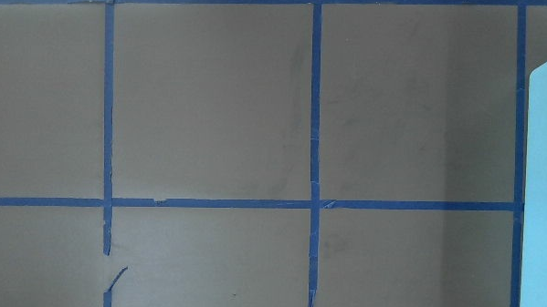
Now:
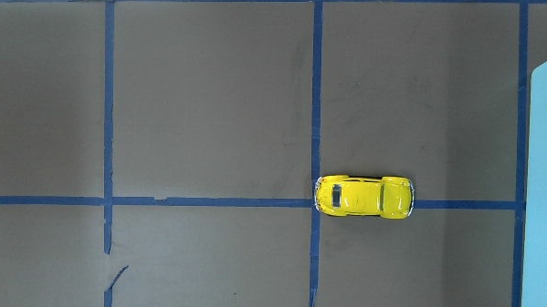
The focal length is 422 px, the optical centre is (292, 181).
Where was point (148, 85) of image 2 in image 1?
[147, 86]
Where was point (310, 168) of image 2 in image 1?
[310, 169]
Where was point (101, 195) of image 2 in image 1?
[101, 196]
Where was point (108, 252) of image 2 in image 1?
[107, 254]
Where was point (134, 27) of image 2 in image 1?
[134, 29]
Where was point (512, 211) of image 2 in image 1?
[511, 212]
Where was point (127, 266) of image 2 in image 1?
[126, 267]
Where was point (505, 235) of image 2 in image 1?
[504, 236]
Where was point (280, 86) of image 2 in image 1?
[279, 87]
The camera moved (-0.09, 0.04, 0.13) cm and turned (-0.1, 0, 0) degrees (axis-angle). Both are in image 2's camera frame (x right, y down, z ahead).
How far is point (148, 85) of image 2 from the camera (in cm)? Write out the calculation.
Same point in image 1: (147, 86)
Lens distortion: small
With the camera's turn undone = (147, 86) rotated by (0.1, 0, 0) degrees = (147, 85)
Disparity in x = 147 - 148 = -1 px, too small to triangulate
Depth by eye: about 49.4 cm
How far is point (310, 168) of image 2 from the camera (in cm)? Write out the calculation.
Same point in image 1: (310, 169)
Lens distortion: small
With the camera's turn undone = (310, 169) rotated by (0.1, 0, 0) degrees = (310, 168)
Disparity in x = 310 - 310 = 0 px, too small to triangulate
Depth by eye: about 49.8 cm
